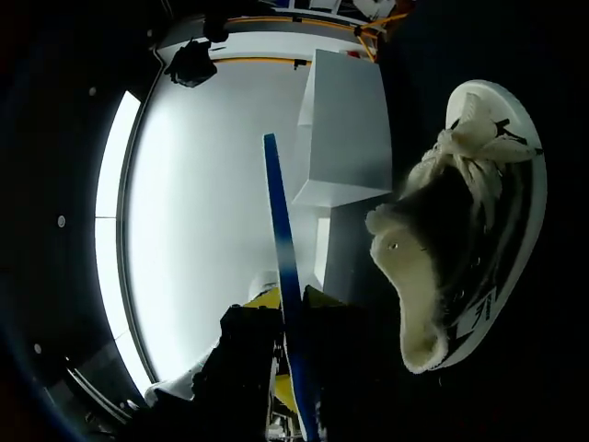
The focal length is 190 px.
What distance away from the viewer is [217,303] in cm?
155.6

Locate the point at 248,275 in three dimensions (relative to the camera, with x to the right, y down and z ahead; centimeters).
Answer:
(-39.7, 48.2, 157.1)

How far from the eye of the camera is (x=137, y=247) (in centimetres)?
148.0

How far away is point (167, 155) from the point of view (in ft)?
4.82

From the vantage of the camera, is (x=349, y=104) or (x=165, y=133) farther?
(x=165, y=133)

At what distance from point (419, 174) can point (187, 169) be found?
5.833ft

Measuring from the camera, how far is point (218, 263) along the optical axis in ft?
5.08

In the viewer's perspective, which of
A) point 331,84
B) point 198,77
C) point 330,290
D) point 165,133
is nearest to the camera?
point 331,84

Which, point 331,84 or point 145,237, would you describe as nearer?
point 331,84

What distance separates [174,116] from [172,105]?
0.16 m

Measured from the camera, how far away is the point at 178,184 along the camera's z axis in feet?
4.89

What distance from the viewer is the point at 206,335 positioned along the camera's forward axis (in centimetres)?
155.6

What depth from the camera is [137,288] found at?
1.50 metres

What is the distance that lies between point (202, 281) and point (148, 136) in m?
1.57

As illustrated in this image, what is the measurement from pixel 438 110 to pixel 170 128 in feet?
6.71

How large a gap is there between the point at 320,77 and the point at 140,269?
219.8cm

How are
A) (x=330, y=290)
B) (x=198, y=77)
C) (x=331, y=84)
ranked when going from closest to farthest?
(x=331, y=84)
(x=330, y=290)
(x=198, y=77)

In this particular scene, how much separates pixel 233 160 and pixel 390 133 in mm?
1451

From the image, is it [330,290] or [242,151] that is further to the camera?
[242,151]

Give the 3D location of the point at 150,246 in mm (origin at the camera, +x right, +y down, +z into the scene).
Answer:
(-1411, 265, 1492)

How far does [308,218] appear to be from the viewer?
1.60 meters

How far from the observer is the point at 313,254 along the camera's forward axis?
5.304 ft

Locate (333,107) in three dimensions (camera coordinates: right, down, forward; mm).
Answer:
(62, -182, 275)
